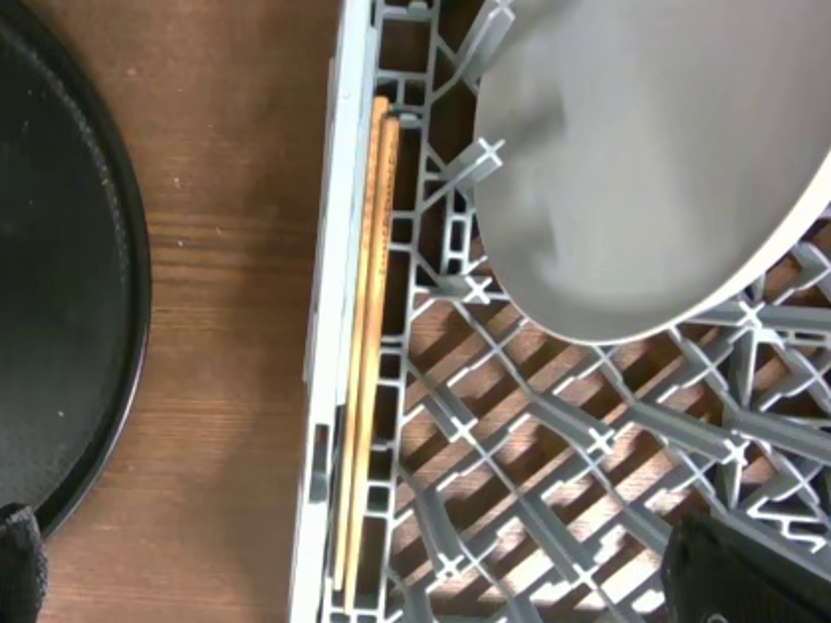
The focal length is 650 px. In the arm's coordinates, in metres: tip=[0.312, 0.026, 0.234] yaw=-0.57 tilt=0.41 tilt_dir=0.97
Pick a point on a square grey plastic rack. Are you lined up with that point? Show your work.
Square grey plastic rack: pixel (824, 439)
Where the gripper would land: (343, 392)
Error right in the picture ≈ 0.203 m
Error up in the picture ≈ -0.023 m
Picture right, in the arm's axes = (cos(yaw), sin(yaw)) = (cos(-0.57), sin(-0.57)) = (0.842, -0.540)
Picture up, in the arm's axes = (-sin(yaw), cos(yaw)) = (0.540, 0.842)
Move = error right × picture right + error up × picture up = 0.203 × (0.842, -0.540) + (-0.023) × (0.540, 0.842) = (0.159, -0.129) m
Goal = tip + move = (0.312, 0.026) + (0.159, -0.129) = (0.471, -0.103) m
Length of the move = √(0.159² + (-0.129)²) = 0.205 m
Lined up (within 0.02 m)? 0.205 ≥ 0.02, so no
